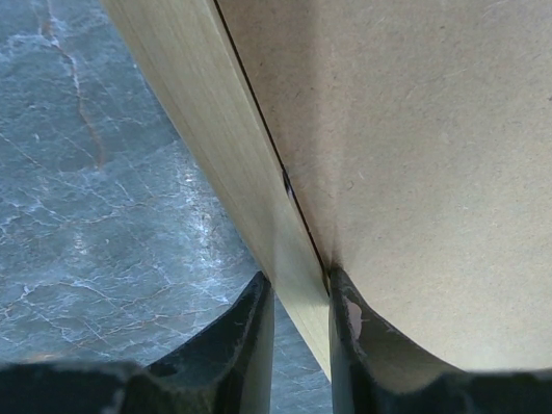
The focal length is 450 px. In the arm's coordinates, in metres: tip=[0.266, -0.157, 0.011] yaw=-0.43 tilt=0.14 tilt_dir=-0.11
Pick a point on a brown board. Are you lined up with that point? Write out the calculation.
Brown board: pixel (499, 108)
Where the gripper would land: (299, 272)
Gap right in the image ≈ 0.049 m
Gap up in the image ≈ 0.062 m
Image right, in the arm's axes = (cos(yaw), sin(yaw)) = (cos(-0.43), sin(-0.43)) = (0.909, -0.417)
Image up, in the arm's axes = (-sin(yaw), cos(yaw)) = (0.417, 0.909)
Move = gap right × image right + gap up × image up = 0.049 × (0.909, -0.417) + 0.062 × (0.417, 0.909) = (0.070, 0.036) m
New position = tip + move = (0.266, -0.157) + (0.070, 0.036) = (0.336, -0.121) m
Distance to move = √(0.070² + 0.036²) = 0.079 m
Lined up (within 0.02 m)? 0.079 ≥ 0.02, so no
